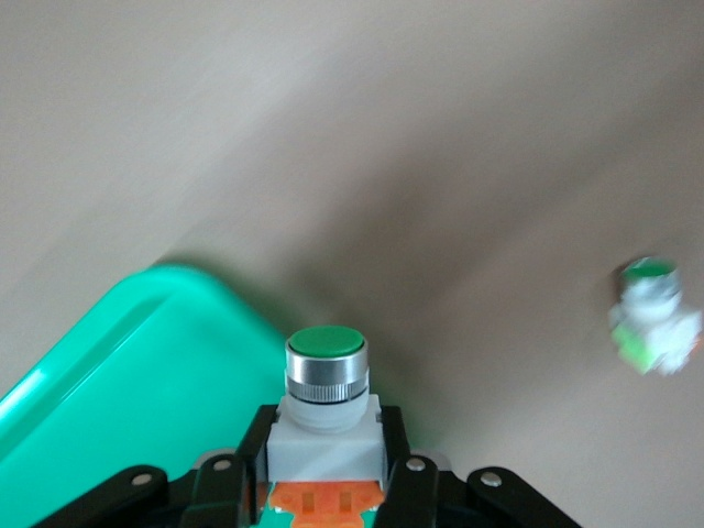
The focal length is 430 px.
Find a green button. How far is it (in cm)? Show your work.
Pixel: (316, 341)
Opposite edges: (289, 342), (363, 342)
Apparent size = 363 - 289 = 74 px
Physical size ≈ 2.6 cm
Distance = focal length × physical size / apparent size = 430 × 2.6 / 74 = 15.1 cm
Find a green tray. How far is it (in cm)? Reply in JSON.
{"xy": [160, 378], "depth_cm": 26.8}
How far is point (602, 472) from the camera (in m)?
0.33
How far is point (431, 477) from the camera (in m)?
0.11
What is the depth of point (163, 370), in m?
0.27
